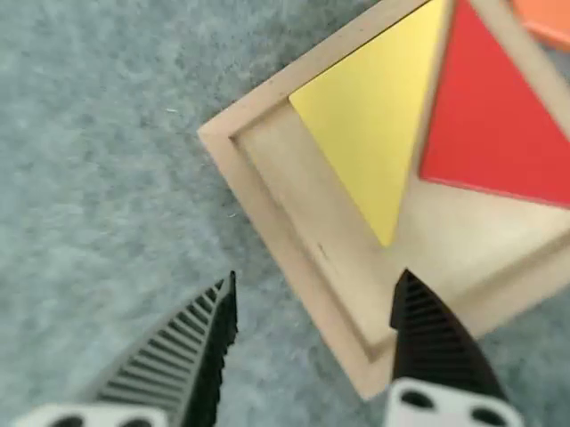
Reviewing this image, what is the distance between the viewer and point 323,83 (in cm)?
15.4

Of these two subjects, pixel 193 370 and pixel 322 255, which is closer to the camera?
pixel 193 370

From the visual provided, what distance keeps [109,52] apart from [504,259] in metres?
0.18

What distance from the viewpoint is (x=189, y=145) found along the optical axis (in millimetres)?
170

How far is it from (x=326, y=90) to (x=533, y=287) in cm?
10.5

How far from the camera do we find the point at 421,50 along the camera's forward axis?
14.7 cm

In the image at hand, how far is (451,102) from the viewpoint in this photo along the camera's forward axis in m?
0.14

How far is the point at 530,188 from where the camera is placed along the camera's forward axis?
0.14m

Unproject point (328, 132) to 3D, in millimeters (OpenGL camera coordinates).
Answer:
(20, 30, -158)

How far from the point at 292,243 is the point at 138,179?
0.07 meters

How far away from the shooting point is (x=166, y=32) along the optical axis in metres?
0.17

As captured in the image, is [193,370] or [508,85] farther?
[508,85]

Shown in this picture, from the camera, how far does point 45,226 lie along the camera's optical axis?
18.0cm

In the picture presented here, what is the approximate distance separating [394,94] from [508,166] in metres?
0.05

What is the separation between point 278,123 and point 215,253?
0.198ft

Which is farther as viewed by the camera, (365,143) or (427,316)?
(365,143)

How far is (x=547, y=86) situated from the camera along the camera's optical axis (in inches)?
5.51

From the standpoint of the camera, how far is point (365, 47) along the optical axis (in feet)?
0.49

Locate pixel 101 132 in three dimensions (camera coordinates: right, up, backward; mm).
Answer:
(-76, 33, -177)

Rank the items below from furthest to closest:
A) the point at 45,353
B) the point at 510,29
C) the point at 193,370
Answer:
the point at 45,353 > the point at 510,29 > the point at 193,370

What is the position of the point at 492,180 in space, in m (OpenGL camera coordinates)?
(0.078, 0.010, -0.145)

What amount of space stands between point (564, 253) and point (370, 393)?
3.48 inches

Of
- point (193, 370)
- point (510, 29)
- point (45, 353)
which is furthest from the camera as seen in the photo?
point (45, 353)
